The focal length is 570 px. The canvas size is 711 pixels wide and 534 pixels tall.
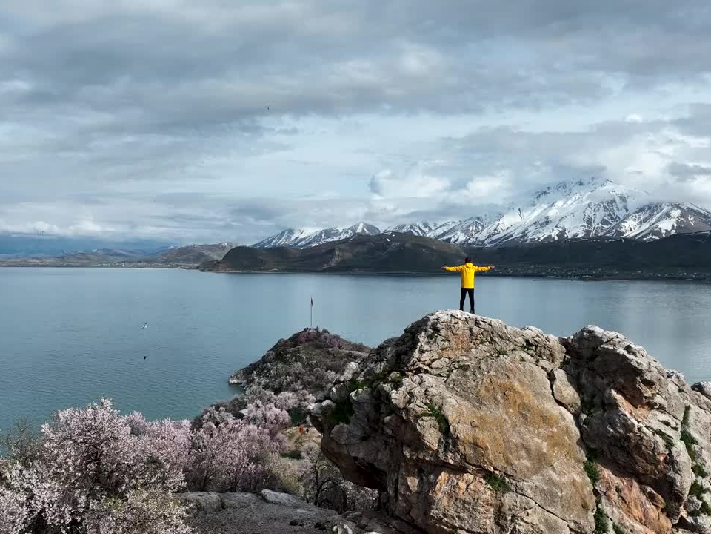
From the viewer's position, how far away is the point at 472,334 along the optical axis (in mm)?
13298

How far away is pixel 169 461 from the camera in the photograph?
60.6 feet

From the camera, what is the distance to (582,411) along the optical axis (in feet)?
40.7

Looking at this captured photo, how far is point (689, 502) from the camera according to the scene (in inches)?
453

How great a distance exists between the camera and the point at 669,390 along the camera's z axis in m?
12.5

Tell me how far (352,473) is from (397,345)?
3.36 m

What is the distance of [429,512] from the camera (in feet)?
36.8

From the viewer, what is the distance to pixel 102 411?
53.4 ft

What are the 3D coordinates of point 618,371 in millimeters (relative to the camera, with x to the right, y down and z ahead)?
(5772, 2300, 12219)

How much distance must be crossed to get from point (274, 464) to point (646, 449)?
651 inches

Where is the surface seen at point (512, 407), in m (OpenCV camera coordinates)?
(3.34, 2.99, 11.90)

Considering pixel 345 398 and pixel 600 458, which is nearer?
pixel 600 458

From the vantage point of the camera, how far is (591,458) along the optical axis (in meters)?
11.8

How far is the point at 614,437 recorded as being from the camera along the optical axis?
11.6 m

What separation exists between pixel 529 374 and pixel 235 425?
19.2 metres

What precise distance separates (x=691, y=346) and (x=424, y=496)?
2820 inches

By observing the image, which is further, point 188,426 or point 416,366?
point 188,426

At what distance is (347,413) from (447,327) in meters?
3.24

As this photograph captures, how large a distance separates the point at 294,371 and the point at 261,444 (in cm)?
2369

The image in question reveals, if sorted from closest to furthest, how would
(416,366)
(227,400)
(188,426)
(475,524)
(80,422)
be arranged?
(475,524)
(416,366)
(80,422)
(188,426)
(227,400)

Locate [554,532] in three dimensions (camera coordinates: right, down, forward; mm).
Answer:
(3860, 5150, 10864)

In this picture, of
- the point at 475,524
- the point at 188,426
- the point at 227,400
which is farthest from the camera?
the point at 227,400

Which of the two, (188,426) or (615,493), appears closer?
(615,493)
